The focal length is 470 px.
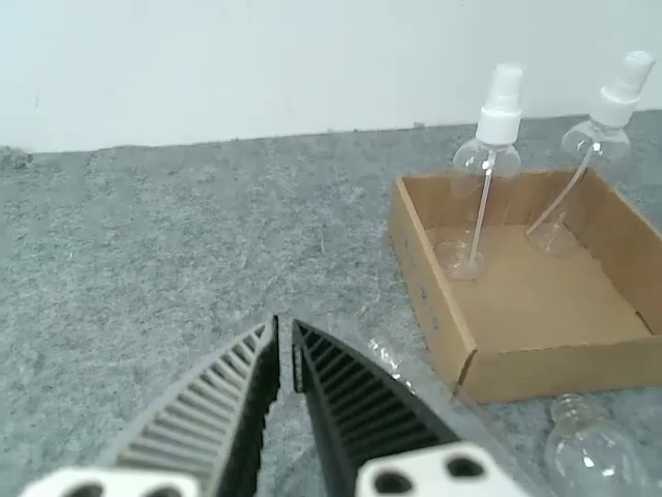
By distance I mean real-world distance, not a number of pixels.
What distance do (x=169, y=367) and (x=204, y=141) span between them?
0.27 metres

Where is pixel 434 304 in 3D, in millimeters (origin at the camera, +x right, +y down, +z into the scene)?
(62, 32, 276)

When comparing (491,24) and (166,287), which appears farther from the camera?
(491,24)

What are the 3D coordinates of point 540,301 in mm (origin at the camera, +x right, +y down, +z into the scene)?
(145, 35, 322)

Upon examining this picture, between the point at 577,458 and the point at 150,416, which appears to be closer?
the point at 150,416

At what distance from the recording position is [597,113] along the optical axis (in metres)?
0.29

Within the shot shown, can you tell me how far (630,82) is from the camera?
0.883 feet

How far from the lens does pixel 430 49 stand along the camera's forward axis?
454mm

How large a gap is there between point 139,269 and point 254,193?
0.12m

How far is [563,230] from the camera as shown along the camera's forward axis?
37.6 cm

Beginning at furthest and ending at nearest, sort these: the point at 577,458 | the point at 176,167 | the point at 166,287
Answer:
the point at 176,167 → the point at 166,287 → the point at 577,458

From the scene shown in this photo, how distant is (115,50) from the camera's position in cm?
41.0

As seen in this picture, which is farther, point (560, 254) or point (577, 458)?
point (560, 254)

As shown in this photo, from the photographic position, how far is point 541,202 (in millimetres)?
377

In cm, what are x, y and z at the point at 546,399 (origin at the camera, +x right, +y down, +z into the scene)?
(12.2, 8.3, 26.5)

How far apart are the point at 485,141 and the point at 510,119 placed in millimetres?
19

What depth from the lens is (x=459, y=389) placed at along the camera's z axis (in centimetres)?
25.8

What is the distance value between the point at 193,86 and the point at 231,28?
64mm

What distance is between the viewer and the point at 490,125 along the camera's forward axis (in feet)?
0.86

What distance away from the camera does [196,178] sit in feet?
1.41

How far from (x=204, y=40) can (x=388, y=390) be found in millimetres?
405

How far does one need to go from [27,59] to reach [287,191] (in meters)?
0.25

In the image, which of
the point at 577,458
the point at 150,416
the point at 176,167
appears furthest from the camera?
the point at 176,167
